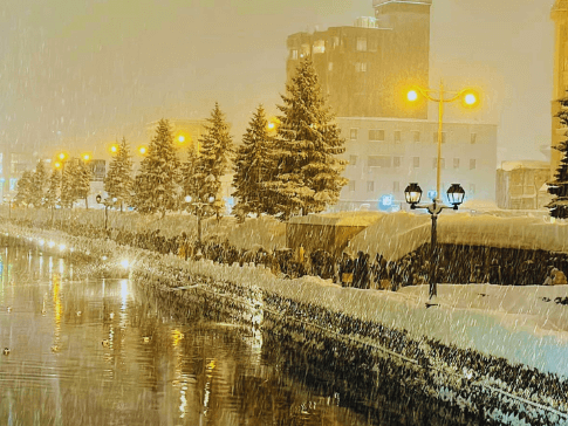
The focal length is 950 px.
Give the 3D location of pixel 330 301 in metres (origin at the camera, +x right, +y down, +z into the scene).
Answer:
(1.05, 1.99, 21.51)

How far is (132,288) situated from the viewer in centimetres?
3212

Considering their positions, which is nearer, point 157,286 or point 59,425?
point 59,425

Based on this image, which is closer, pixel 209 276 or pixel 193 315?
pixel 193 315

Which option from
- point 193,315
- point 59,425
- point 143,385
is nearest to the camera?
point 59,425

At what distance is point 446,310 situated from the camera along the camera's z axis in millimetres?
16356

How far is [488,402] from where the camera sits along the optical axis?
1427 centimetres

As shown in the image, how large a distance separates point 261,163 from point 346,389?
108 feet

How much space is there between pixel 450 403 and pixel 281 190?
27.6 metres

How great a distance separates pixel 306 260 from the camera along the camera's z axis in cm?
3179

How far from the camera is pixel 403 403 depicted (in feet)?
50.7

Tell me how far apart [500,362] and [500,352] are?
5.8 inches

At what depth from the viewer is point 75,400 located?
554 inches

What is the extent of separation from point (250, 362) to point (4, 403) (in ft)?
18.9

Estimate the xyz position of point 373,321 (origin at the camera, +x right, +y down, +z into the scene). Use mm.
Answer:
(1772, 2158, 19082)

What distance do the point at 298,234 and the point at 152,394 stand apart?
86.4 ft

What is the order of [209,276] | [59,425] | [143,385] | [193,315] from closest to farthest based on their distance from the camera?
[59,425]
[143,385]
[193,315]
[209,276]

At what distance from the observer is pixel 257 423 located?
13.4 metres

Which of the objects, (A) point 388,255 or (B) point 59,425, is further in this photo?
(A) point 388,255

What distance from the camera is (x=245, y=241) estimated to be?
49501 mm

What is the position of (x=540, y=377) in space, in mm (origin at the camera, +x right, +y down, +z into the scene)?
(3490, 2239, 13086)

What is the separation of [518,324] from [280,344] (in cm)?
762

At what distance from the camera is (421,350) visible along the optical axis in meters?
16.9
